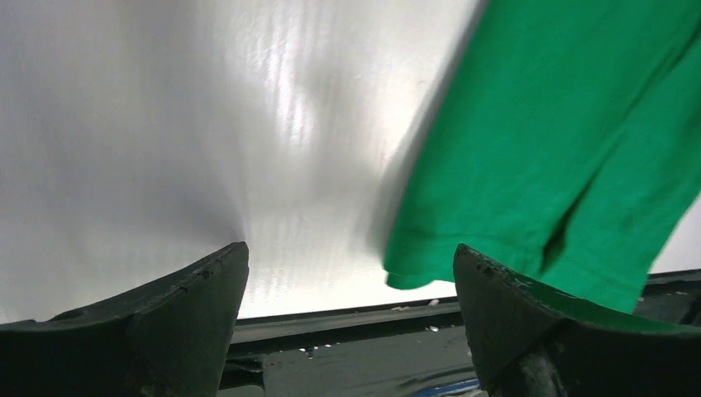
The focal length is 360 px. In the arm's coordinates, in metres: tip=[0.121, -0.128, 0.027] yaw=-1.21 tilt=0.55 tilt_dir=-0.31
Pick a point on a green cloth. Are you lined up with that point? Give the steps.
Green cloth: pixel (555, 179)
Spot straight below the gripper: (328, 219)
Error right in the picture ≈ 0.131 m
Error up in the picture ≈ 0.003 m
Picture right, in the arm's axes = (cos(yaw), sin(yaw)) = (cos(-1.21), sin(-1.21)) = (0.353, -0.936)
Picture up, in the arm's axes = (-sin(yaw), cos(yaw)) = (0.936, 0.353)
Move = error right · picture right + error up · picture up = 0.131 · (0.353, -0.936) + 0.003 · (0.936, 0.353) = (0.049, -0.122) m
New position = tip + move = (0.121, -0.128) + (0.049, -0.122) = (0.170, -0.250) m
Length of the move = √(0.049² + (-0.122)²) = 0.131 m
Lined up (within 0.02 m)? 0.131 ≥ 0.02, so no
